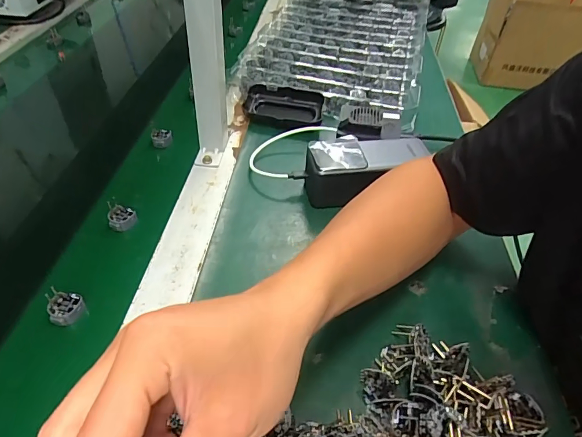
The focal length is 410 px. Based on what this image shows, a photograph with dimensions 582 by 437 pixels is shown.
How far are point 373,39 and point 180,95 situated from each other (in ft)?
1.17

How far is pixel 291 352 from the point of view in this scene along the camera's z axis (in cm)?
19.4

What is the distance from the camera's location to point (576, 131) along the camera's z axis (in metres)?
0.26

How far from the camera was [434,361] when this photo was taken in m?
0.33

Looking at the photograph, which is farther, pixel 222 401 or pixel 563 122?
pixel 563 122

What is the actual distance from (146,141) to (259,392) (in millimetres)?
426

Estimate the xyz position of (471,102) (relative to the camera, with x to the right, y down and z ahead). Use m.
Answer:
(0.637, -0.408, 1.489)

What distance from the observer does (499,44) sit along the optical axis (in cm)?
205.7

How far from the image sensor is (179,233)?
1.346ft

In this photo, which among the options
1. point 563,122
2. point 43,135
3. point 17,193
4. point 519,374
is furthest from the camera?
point 17,193

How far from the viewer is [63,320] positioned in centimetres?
33.8

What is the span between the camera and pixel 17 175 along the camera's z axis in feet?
3.32

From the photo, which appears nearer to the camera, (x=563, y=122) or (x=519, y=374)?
(x=563, y=122)

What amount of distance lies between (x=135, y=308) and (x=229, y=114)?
334mm

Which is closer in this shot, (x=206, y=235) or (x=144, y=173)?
(x=206, y=235)

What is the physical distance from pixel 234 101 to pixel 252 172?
0.16 meters

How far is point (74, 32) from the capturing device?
2.616ft

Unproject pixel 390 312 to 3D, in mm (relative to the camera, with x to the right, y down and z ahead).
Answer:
(85, 82, 361)

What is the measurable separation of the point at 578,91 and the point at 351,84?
378mm

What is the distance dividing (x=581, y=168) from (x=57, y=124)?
963 mm

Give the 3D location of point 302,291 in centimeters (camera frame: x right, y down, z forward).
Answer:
(0.5, 4.0, 22.1)

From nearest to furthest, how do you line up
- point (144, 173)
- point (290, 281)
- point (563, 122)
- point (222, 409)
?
point (222, 409) < point (290, 281) < point (563, 122) < point (144, 173)

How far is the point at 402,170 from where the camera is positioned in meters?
0.35
